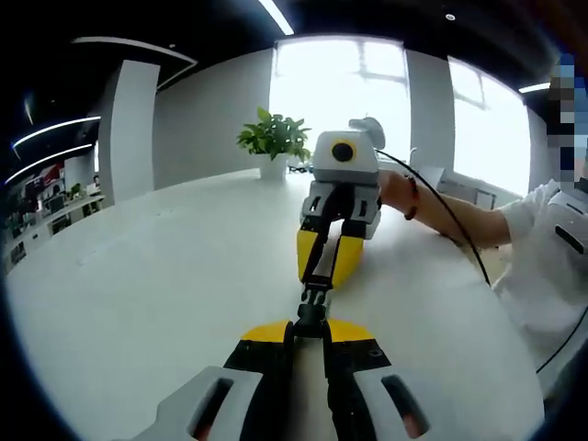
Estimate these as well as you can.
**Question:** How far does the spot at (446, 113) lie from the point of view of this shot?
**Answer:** 1564 millimetres

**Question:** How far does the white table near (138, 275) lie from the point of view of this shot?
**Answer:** 167 millimetres

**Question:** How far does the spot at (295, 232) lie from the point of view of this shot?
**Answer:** 298 millimetres

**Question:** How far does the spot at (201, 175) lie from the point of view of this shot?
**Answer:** 2595 millimetres

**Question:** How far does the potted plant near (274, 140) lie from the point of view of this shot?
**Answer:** 810 millimetres

